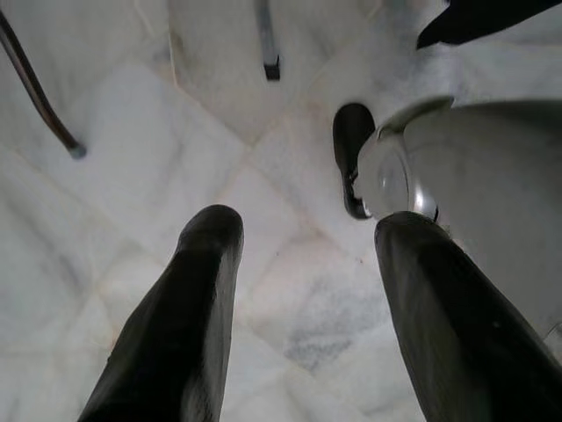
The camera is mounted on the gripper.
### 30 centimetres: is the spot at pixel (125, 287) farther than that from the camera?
Yes

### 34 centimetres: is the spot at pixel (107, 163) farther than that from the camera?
Yes

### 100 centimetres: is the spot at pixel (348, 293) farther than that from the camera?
No

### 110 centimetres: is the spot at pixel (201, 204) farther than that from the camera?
No

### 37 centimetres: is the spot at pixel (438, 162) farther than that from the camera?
No

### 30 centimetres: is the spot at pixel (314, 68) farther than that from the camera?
Yes

